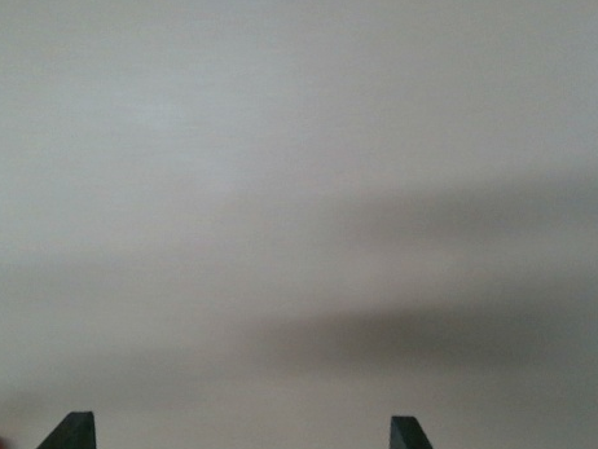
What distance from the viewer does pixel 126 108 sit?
0.295m

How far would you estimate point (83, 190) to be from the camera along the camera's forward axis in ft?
0.999

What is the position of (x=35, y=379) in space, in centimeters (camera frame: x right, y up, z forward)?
(-17.8, -10.5, 32.7)

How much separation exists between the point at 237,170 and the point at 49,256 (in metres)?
0.135

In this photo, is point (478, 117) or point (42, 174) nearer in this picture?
point (478, 117)

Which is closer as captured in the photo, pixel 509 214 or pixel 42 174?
pixel 509 214

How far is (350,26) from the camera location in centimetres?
27.7

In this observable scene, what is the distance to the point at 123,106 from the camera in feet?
0.967

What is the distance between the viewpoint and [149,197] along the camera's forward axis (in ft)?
0.988

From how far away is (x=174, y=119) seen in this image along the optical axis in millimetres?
293

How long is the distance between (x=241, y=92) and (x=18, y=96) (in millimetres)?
138

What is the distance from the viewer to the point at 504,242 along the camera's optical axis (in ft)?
0.940

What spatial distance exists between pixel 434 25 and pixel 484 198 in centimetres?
9.8

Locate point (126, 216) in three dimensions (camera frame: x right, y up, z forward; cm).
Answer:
(-10.6, 0.5, 30.4)

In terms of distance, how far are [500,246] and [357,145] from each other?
0.099m

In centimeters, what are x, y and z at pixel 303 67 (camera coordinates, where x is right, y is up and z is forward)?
(0.2, 8.7, 28.2)

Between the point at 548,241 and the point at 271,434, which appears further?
the point at 271,434

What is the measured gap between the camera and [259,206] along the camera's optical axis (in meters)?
0.296

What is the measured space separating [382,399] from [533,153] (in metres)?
0.168

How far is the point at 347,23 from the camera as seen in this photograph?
0.277 m

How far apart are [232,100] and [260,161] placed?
0.038 metres
